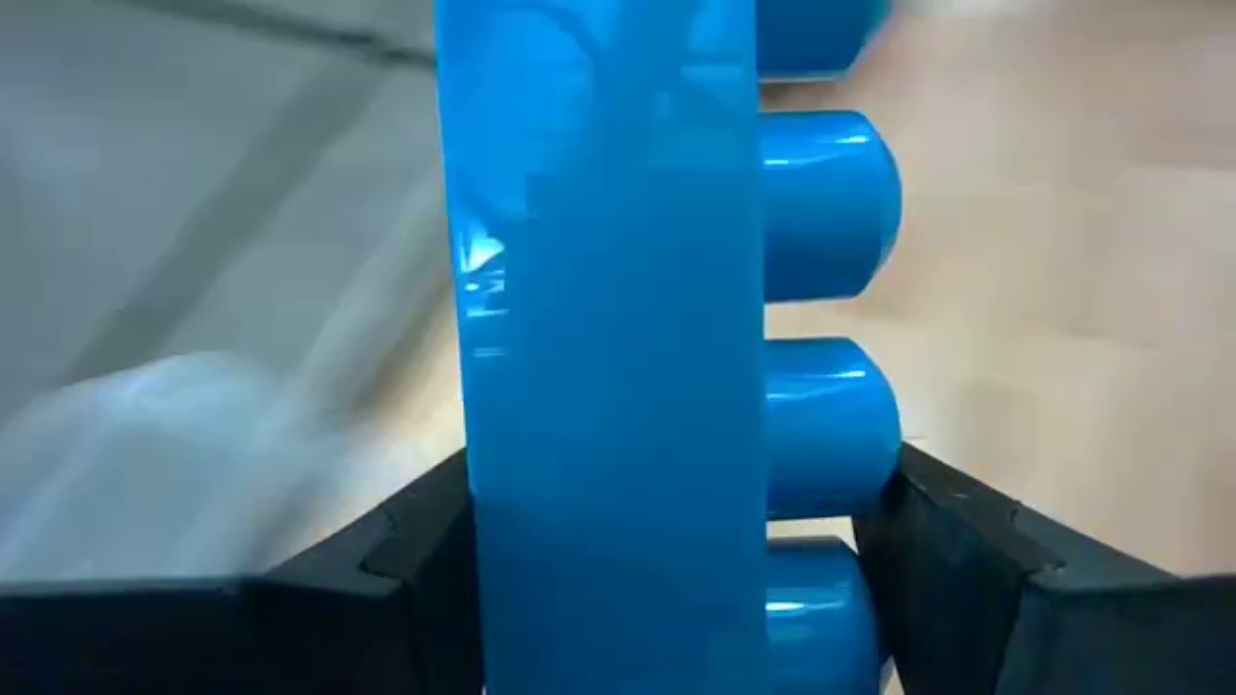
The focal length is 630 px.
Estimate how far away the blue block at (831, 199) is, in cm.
8.2
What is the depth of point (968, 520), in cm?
7.2
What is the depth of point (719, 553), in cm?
7.4
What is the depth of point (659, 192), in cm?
7.2
